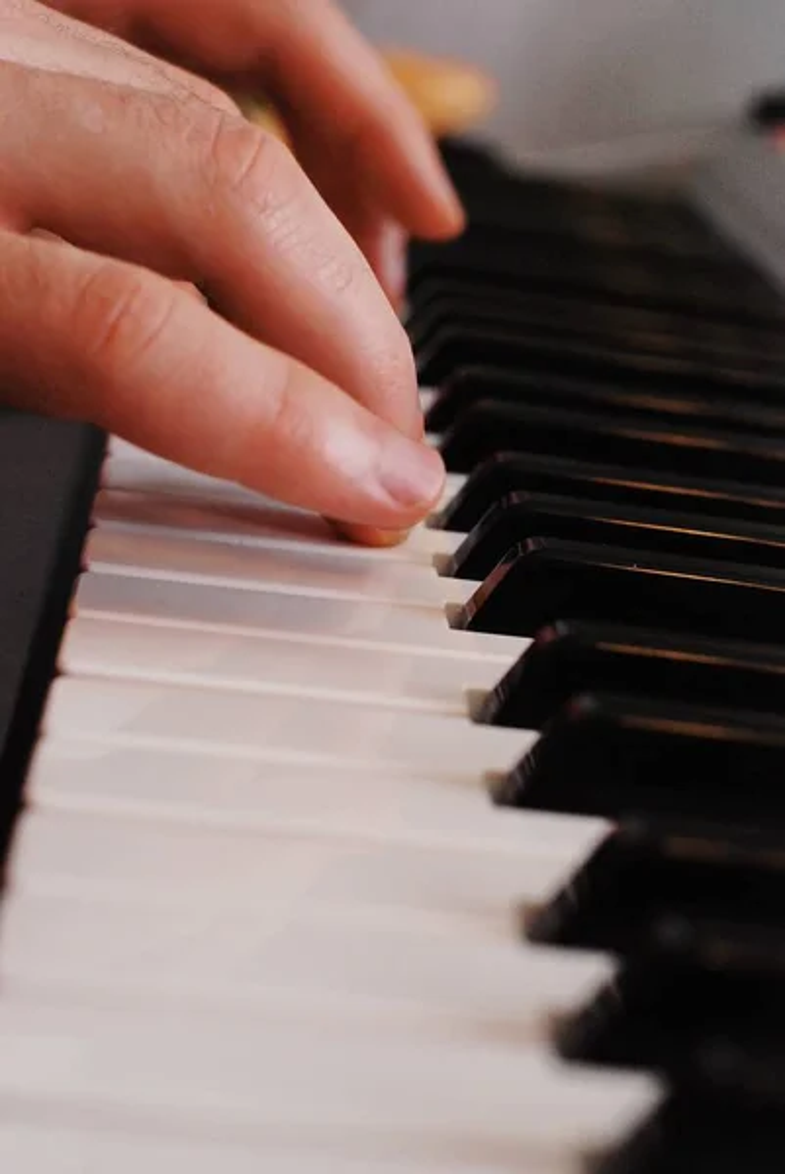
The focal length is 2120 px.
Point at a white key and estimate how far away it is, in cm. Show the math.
Pixel: (292, 797)
Edge pixels: (34, 769), (601, 832)
Size in pixels = √((601 − 34)² + (832 − 769)²) = 570 px
Actual size ≈ 5.1 cm
Depth = focal length × actual size / size in pixels = 2120 × 5.1 / 570 = 19.0 cm
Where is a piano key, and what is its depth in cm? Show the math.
Pixel: (282, 857)
Edge pixels: (12, 846), (576, 863)
Size in pixels = √((576 − 12)² + (863 − 846)²) = 564 px
Actual size ≈ 4.9 cm
Depth = focal length × actual size / size in pixels = 2120 × 4.9 / 564 = 18.4 cm
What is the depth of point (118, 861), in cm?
18.0
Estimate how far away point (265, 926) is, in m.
0.176
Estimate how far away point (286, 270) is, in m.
0.226
